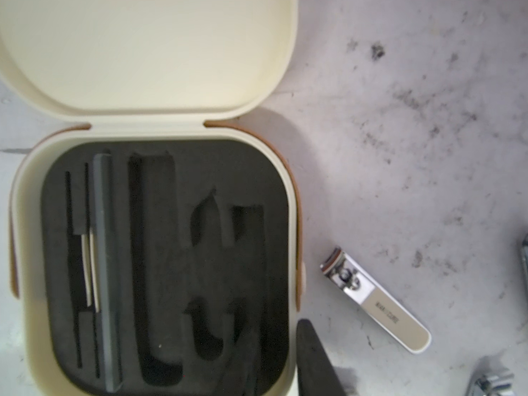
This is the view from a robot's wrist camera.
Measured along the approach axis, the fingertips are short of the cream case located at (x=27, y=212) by 0.015 meters.
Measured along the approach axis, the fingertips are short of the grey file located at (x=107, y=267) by 0.009 meters.
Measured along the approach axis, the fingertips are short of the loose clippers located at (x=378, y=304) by 0.007 meters.
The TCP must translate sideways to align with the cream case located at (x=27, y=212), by 0.094 meters left.
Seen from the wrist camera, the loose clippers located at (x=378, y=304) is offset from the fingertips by 0.041 meters right.
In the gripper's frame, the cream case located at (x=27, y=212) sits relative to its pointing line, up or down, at 0.044 meters up.
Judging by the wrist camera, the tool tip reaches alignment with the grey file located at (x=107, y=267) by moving up.
